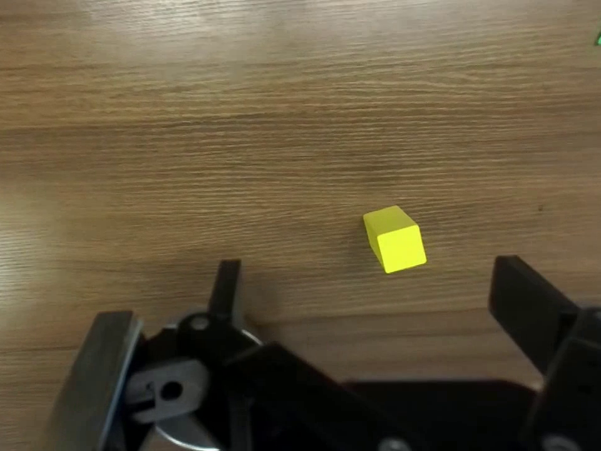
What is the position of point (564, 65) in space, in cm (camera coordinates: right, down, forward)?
(21.0, -12.8, 37.3)

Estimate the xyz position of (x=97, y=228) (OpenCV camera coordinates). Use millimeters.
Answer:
(-173, 2, 388)

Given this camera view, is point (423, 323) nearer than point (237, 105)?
No

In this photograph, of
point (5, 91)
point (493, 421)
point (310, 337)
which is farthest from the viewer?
point (310, 337)

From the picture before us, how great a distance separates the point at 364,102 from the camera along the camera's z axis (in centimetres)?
37.3

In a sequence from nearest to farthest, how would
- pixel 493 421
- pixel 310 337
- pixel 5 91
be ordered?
pixel 493 421
pixel 5 91
pixel 310 337

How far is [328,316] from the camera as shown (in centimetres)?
42.6

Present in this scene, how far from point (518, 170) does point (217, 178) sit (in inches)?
10.02

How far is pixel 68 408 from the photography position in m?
0.085

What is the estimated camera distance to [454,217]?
1.331 ft

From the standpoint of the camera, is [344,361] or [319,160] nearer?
[319,160]

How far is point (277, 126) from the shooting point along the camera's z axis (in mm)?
374

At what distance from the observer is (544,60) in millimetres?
371

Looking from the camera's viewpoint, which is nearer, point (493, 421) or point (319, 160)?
point (493, 421)

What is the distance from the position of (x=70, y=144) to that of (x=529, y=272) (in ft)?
1.152

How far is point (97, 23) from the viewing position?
34.7cm

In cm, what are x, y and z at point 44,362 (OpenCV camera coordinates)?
(-24.0, 12.8, 42.4)

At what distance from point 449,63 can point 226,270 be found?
0.985 ft

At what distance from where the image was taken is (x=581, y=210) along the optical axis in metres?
0.409

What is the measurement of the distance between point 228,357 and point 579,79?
396mm

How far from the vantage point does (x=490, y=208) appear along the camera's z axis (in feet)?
1.326

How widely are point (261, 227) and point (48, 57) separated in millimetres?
212

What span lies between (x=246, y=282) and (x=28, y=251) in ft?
0.627
